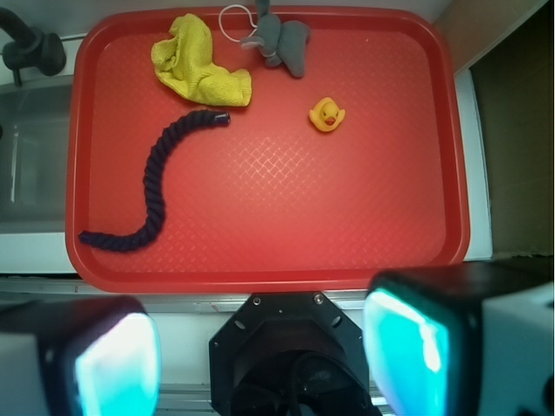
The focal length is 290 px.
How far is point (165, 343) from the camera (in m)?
0.301
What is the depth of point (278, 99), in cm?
31.6
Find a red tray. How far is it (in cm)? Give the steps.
Pixel: (347, 208)
Edges: (68, 152), (461, 147)
Size in pixels = sqrt((461 - 68)^2 + (152 - 147)^2) = 393 px
Real size ≈ 42.7 cm
Depth = focal length * real size / size in pixels = 290 * 42.7 / 393 = 31.5 cm
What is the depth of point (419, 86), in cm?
31.9
